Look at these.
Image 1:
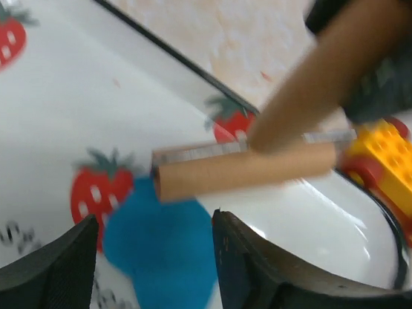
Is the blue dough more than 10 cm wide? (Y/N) N
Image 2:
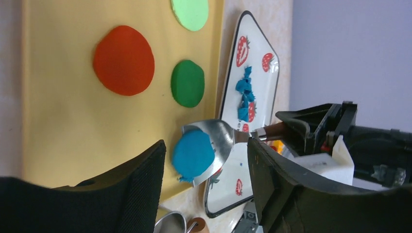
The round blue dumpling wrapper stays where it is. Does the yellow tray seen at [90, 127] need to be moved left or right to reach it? right
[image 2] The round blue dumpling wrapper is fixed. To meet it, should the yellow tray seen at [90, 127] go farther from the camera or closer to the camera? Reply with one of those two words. farther
